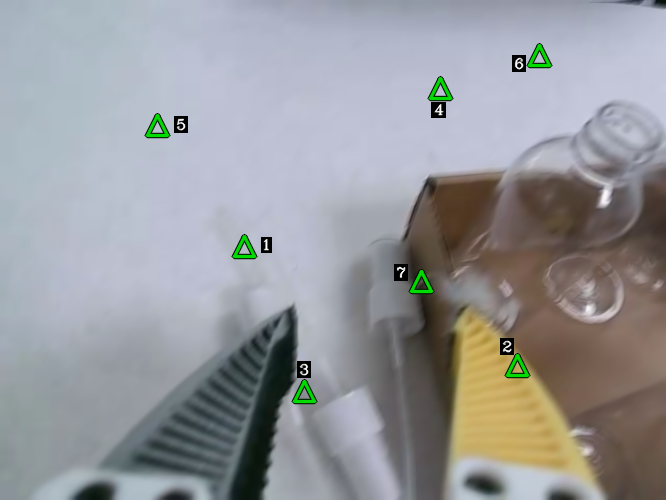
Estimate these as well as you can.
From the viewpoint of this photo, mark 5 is 26.2cm away.
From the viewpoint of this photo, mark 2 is 10.7cm away.
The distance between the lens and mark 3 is 18.4cm.
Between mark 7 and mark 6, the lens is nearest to mark 7.
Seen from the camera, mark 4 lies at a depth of 30.5cm.
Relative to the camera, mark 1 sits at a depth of 22.1cm.
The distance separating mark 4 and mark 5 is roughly 17.6cm.
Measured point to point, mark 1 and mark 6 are 26.1cm apart.
